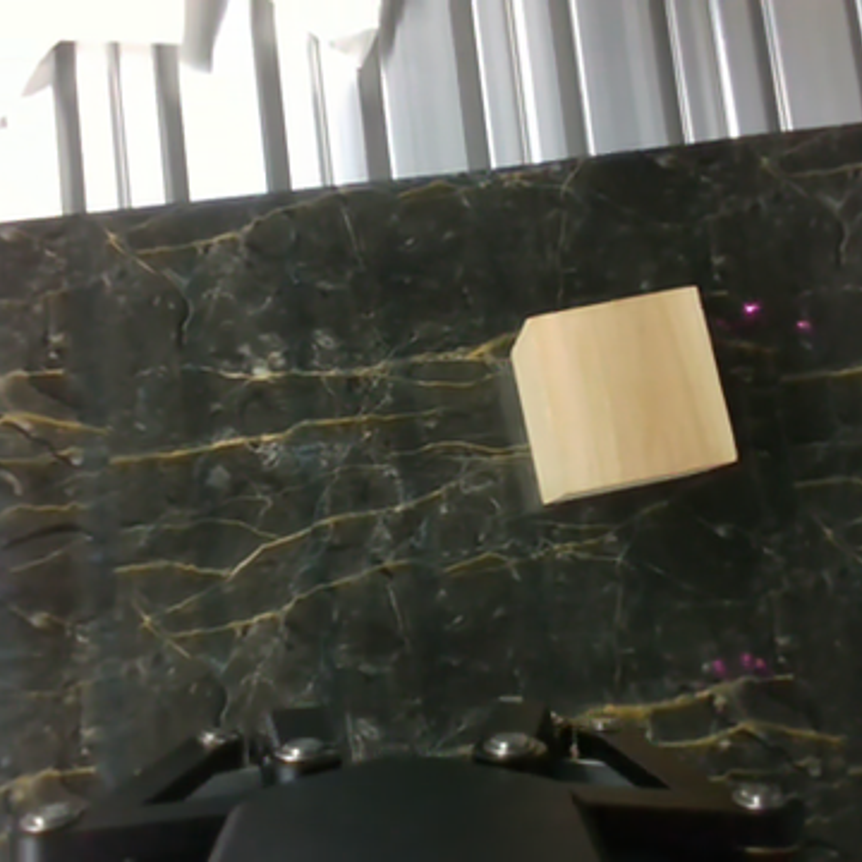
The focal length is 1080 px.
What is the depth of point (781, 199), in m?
0.426
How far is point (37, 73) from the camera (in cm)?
42.7
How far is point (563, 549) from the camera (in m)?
0.406
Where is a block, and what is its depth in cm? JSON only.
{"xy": [623, 408], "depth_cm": 35.7}
